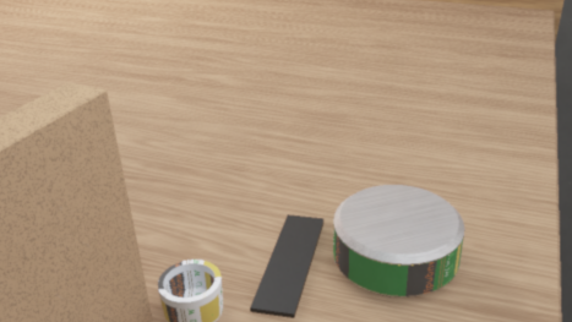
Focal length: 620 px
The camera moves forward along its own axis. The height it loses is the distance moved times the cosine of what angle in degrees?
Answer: 59
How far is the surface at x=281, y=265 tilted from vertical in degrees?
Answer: 90
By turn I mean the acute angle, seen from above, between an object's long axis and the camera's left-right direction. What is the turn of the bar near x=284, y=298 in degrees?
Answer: 77
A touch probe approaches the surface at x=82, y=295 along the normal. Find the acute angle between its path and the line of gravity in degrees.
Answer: 90
